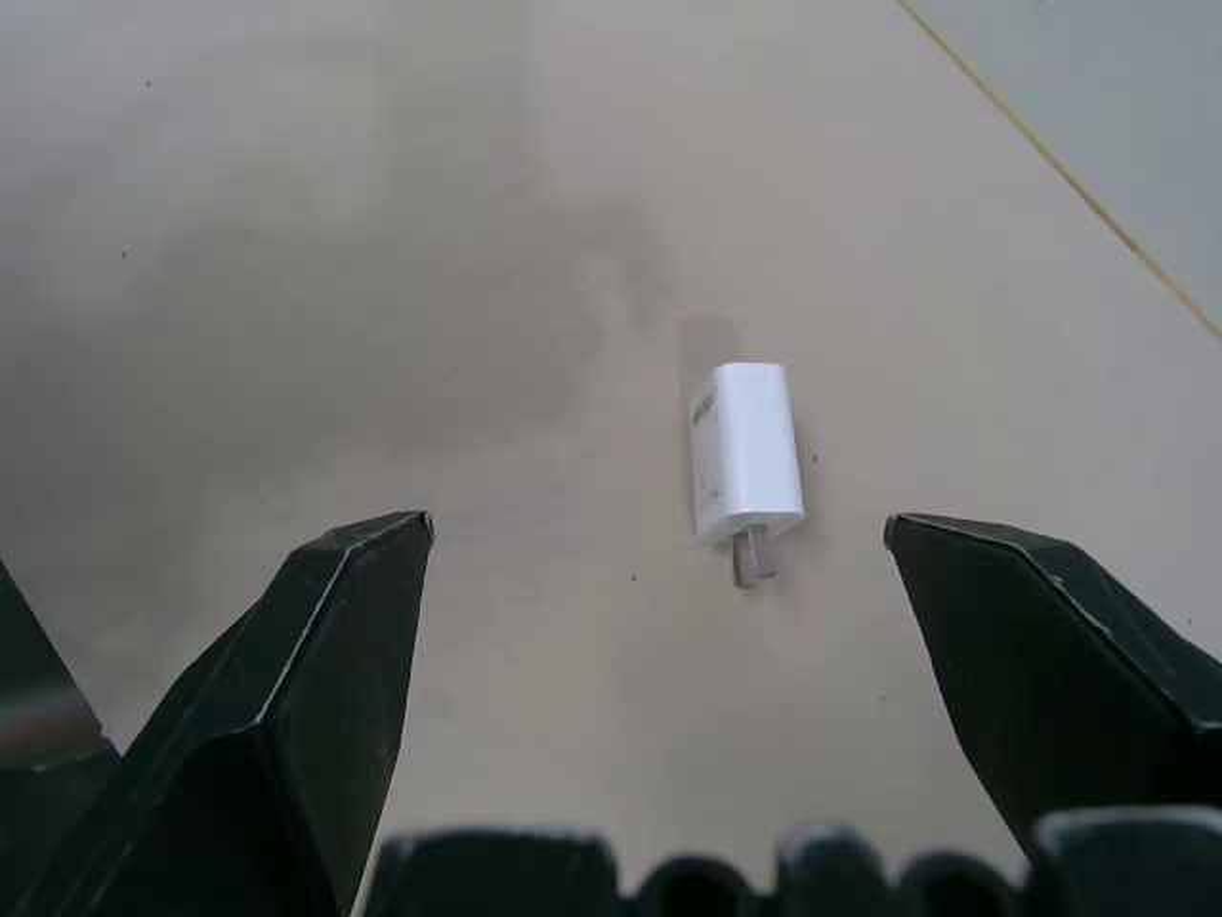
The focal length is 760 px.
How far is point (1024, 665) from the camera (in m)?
0.07
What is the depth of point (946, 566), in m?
0.09
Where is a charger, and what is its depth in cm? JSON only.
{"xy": [747, 449], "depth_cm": 21.6}
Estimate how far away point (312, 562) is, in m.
0.07
